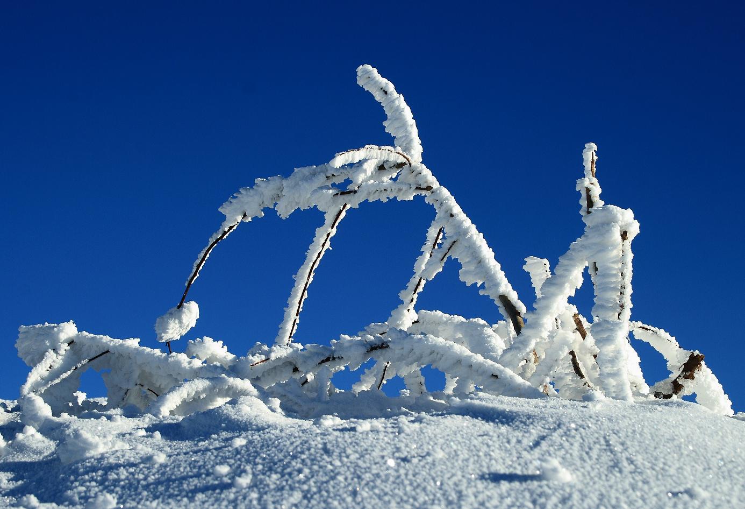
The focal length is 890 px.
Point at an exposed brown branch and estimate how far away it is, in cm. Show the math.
Location: (314, 269)
Edge pixels: (287, 340), (345, 203)
Size in the image = √((345 − 287)² + (340 − 203)²) = 149 px
Actual size ≈ 16.0 cm
Distance = focal length × actual size / size in the image = 890 × 16.0 / 149 = 95.6 cm
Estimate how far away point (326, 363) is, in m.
0.860
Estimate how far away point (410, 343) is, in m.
0.832
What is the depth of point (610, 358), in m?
0.784
